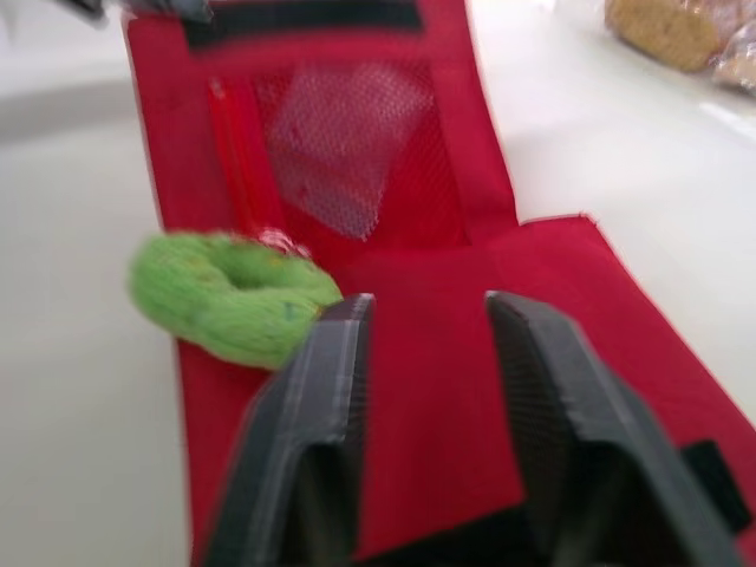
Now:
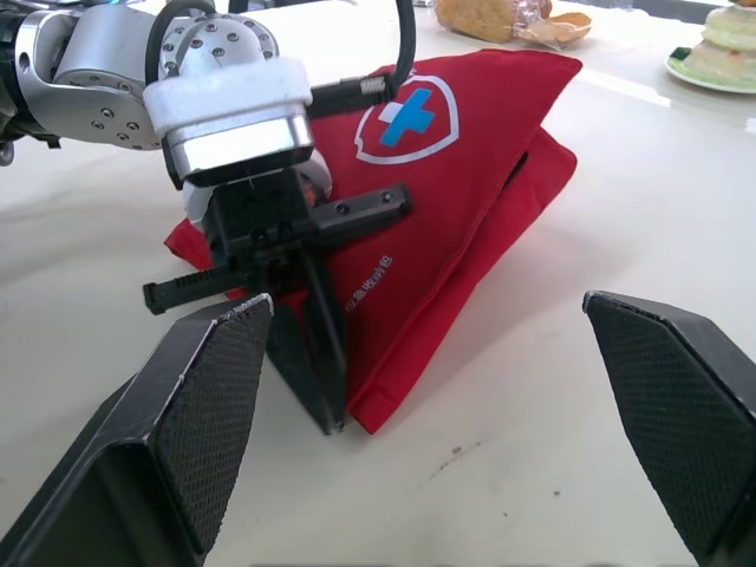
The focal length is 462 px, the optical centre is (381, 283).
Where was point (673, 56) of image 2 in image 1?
out of view
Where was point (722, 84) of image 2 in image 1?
out of view
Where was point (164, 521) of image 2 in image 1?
on the gripper
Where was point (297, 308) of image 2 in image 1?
out of view
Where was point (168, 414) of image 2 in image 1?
on the gripper
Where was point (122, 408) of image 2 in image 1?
on the gripper
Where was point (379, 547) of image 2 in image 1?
out of view
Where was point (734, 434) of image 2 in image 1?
on the gripper
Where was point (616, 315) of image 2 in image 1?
on the gripper
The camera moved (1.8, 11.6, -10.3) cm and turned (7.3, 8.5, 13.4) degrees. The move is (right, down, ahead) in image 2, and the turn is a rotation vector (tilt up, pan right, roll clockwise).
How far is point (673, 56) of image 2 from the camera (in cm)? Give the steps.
In image 1: out of view, so can't triangulate
Depth by eye ~ 49.0 cm
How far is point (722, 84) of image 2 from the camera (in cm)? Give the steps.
In image 1: out of view, so can't triangulate
Depth by eye ~ 43.8 cm
